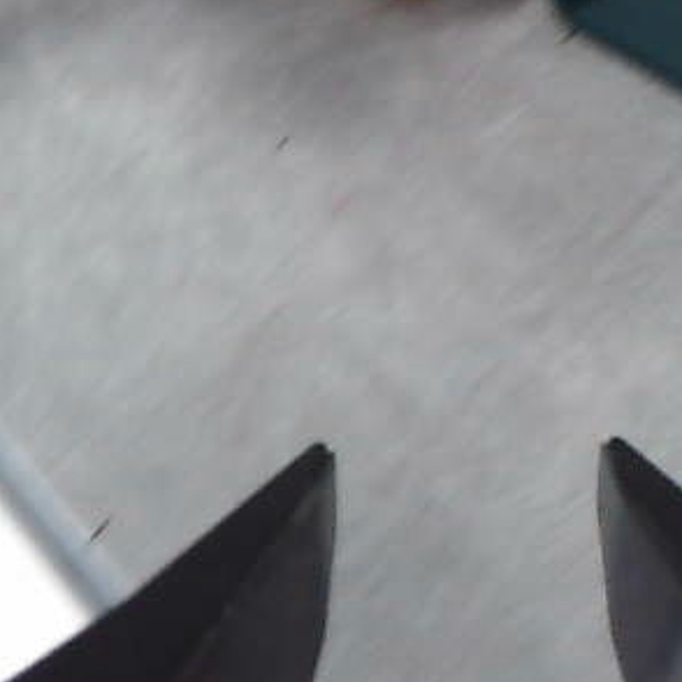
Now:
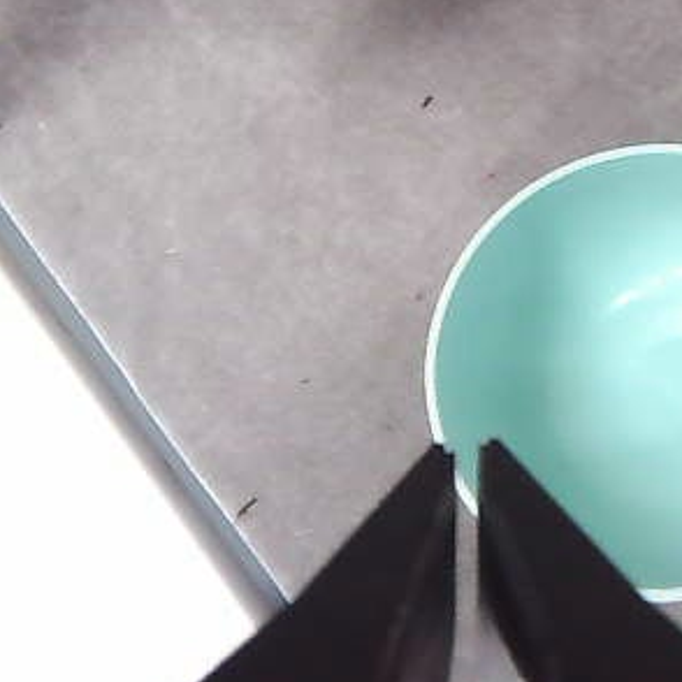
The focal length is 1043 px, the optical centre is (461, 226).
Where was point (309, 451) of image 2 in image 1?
[163, 469]
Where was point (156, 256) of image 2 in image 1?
[17, 298]
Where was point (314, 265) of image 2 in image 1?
[172, 296]
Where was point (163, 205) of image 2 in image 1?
[26, 251]
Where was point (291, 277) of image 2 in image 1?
[149, 309]
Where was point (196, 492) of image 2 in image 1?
[49, 521]
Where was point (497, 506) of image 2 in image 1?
on the gripper
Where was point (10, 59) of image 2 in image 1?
out of view
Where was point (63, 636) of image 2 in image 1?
out of view
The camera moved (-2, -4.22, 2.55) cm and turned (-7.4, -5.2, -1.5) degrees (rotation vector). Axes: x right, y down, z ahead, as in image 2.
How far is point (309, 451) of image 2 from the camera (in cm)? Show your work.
Same point in image 1: (163, 469)
Lens distortion: small
Without the rotation = (163, 469) rotated by (7.4, 5.2, 1.5) degrees = (264, 320)
Shift in y = 320 - 451 = -131 px
Pixels from centre = 320 - 226 = 94 px
Depth = (focal length · move down - pixels from centre · move ahead) / shift = (1043 · (-4.22) - 94 · 2.55) / (-131) = (-4401.46 - 239.7) / (-131) = -4641.16 / (-131) = 35.4 cm
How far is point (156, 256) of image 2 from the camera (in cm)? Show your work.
Same point in image 1: (17, 298)
Lens distortion: small
Without the rotation = (17, 298) rotated by (7.4, 5.2, 1.5) degrees = (125, 153)
Shift in y = 153 - 256 = -103 px
Pixels from centre = 153 - 226 = -73 px
Depth = (focal length · move down - pixels from centre · move ahead) / shift = (1043 · (-4.22) - (-73) · 2.55) / (-103) = (-4401.46 - (-186.15)) / (-103) = -4215.31 / (-103) = 40.9 cm
